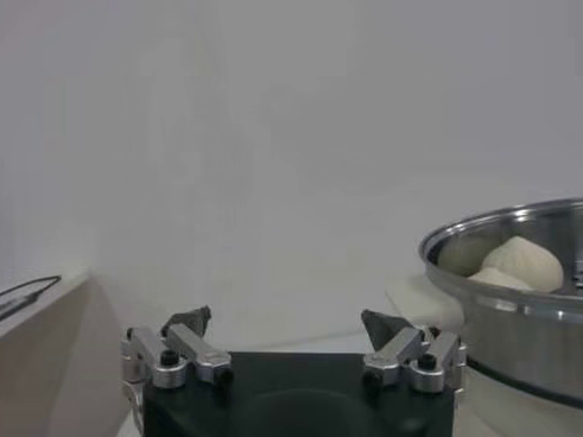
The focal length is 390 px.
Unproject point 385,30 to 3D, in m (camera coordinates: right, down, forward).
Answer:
(0.145, -0.292, 0.613)

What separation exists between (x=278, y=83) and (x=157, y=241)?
1.092ft

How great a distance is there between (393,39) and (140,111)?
41.8 centimetres

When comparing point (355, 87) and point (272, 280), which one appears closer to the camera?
point (355, 87)

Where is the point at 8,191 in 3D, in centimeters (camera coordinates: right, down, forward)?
(-48.4, -4.6, 64.0)

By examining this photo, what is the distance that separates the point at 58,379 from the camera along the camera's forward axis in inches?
27.98

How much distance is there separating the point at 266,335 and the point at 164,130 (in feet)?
1.299

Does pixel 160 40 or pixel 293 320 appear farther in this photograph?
pixel 293 320

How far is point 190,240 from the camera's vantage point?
664mm

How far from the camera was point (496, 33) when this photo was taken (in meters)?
0.614

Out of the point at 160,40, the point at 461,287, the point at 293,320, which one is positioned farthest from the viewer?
the point at 293,320

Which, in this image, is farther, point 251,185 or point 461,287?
point 251,185

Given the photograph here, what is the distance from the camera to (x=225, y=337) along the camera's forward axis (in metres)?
0.699

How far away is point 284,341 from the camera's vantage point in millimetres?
700

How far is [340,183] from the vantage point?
652 mm

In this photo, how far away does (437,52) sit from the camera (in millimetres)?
618

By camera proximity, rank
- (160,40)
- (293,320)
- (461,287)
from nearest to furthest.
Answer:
(461,287) → (160,40) → (293,320)

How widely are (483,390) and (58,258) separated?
26.17 inches

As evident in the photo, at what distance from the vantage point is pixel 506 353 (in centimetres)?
28.2

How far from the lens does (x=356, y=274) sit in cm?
68.0

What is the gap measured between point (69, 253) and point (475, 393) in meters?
0.642

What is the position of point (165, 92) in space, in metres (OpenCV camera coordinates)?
(-0.204, -0.204, 0.621)

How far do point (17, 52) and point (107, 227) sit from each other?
314mm
